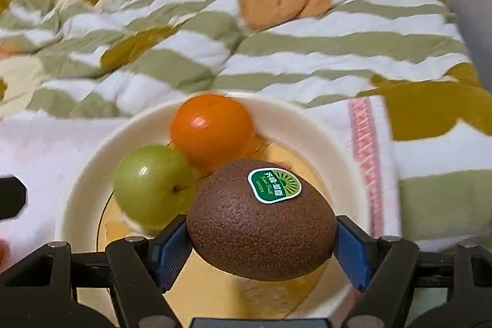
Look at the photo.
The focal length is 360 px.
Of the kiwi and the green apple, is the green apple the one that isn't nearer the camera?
yes
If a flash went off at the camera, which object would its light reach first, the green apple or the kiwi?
the kiwi
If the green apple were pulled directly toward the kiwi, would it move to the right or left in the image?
right
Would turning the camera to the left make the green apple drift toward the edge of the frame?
no
